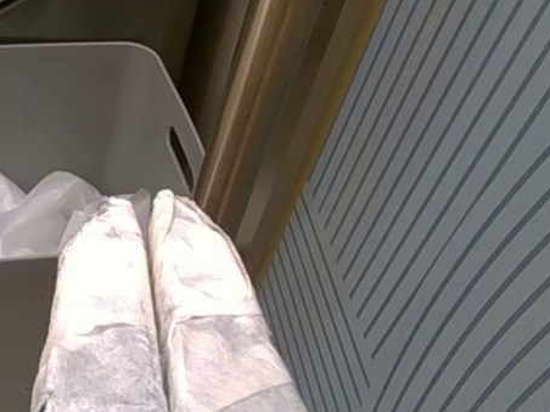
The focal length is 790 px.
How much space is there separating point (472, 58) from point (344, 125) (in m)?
0.10

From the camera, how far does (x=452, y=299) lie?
1.044 ft

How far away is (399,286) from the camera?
0.35 m

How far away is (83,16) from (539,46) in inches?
20.14

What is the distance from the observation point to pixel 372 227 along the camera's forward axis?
37.1cm

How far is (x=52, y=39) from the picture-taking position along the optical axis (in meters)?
0.71

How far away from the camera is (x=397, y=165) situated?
1.161ft

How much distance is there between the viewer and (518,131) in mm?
290

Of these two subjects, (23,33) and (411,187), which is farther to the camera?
(23,33)

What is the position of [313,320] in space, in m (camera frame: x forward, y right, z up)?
(0.421, 0.018, -0.059)

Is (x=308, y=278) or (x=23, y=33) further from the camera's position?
(x=23, y=33)

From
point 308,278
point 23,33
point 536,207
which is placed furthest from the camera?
point 23,33

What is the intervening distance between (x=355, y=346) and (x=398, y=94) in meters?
0.12

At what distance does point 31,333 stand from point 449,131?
395mm

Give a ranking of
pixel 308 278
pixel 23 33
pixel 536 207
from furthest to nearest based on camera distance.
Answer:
pixel 23 33 → pixel 308 278 → pixel 536 207

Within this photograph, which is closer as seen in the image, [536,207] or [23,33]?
[536,207]

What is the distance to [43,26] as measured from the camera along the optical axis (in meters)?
0.70

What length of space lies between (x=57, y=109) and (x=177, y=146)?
136 mm

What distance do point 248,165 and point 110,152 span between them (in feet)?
1.63

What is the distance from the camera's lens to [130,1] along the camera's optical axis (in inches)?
28.38

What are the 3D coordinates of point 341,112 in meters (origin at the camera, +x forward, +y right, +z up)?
(0.401, 0.029, 0.045)

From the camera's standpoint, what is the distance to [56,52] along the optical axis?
709mm

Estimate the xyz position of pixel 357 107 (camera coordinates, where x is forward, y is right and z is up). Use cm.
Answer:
(38.6, 3.5, 4.5)
